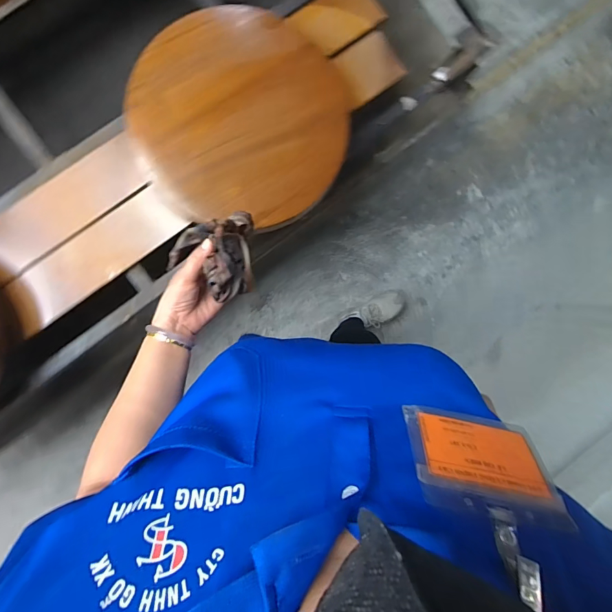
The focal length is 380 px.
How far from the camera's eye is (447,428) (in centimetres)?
28.5

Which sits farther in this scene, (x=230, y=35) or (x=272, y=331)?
(x=272, y=331)

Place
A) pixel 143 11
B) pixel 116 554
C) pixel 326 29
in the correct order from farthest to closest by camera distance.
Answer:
pixel 143 11
pixel 326 29
pixel 116 554

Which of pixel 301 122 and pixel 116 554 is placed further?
pixel 301 122

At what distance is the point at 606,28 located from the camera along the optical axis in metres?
1.56

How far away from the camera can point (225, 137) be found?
75.8 centimetres

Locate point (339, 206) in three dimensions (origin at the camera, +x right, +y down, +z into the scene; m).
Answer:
(0.128, -0.380, 1.464)

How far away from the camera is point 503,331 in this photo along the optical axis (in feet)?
5.05

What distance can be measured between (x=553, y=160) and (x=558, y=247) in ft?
1.17

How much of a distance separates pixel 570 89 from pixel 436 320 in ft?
3.48

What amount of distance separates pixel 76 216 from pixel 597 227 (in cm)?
180.1

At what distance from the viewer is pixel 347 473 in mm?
248

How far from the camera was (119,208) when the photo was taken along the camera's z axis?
766mm

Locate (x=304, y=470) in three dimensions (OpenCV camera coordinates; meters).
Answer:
(-0.001, 0.109, 0.255)

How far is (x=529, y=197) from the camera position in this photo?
61.73 inches

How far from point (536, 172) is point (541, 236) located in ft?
0.94

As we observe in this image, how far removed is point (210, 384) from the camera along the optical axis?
304mm

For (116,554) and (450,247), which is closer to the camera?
(116,554)

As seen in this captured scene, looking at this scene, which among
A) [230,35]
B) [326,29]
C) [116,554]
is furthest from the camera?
[326,29]

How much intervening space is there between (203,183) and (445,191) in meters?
1.12

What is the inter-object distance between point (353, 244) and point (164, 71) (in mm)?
939

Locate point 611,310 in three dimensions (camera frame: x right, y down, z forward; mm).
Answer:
(1147, 17, 1437)

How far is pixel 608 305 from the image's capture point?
4.762 ft
